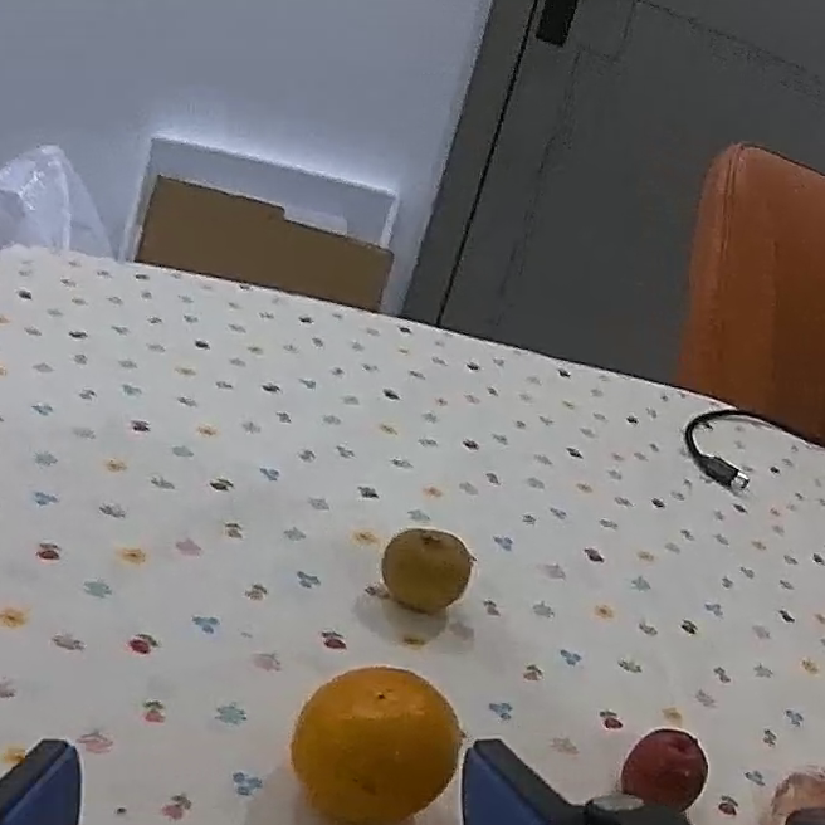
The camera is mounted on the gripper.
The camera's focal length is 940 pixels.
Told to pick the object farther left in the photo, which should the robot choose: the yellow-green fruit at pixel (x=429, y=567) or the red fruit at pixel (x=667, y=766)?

the yellow-green fruit

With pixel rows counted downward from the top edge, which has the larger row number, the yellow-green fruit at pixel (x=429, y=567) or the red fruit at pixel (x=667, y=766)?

the red fruit

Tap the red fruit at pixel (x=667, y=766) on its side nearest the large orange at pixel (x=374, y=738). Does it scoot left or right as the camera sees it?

right

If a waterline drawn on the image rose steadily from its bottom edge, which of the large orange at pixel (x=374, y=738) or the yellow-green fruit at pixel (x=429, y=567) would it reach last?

the yellow-green fruit

